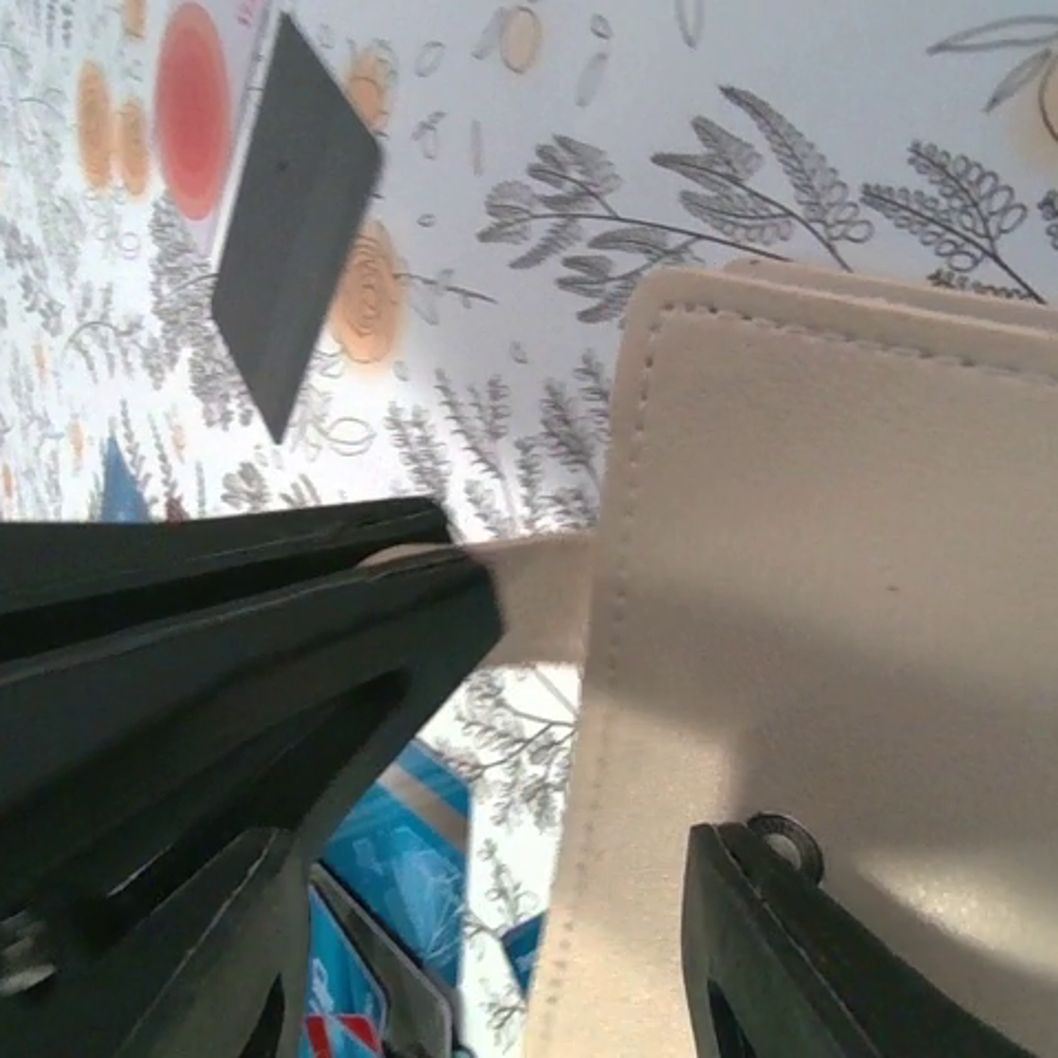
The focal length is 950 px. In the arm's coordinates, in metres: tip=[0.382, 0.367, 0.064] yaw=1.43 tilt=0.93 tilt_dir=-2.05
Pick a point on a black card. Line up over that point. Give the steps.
Black card: at (311, 155)
Where the gripper would land: (620, 827)
Error right in the image ≈ -0.127 m
Error up in the image ≈ 0.097 m
Image right, in the arm's axes = (cos(yaw), sin(yaw)) = (cos(1.43), sin(1.43)) = (0.140, 0.990)
Image up, in the arm's axes = (-sin(yaw), cos(yaw)) = (-0.990, 0.140)
Move = error right × image right + error up × image up = -0.127 × (0.140, 0.990) + 0.097 × (-0.990, 0.140) = (-0.114, -0.112) m
Goal = tip + move = (0.382, 0.367) + (-0.114, -0.112) = (0.268, 0.255) m
Length of the move = √((-0.114)² + (-0.112)²) = 0.160 m
Lined up before moving (within 0.02 m)? 0.160 ≥ 0.02, so no
